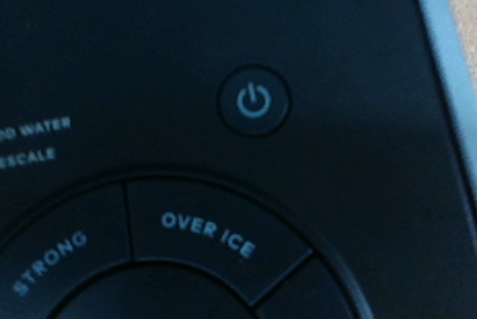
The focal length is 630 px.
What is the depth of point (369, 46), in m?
0.107
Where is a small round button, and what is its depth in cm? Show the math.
Position in the image: (253, 99)
Opposite edges: (254, 66), (254, 134)
Apparent span = 134 − 66 = 68 px
Real span ≈ 1.2 cm
Distance = focal length × real span ÷ apparent span = 630 × 1.2 ÷ 68 = 11.1 cm
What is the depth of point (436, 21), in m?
0.107
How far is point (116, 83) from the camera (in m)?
0.108
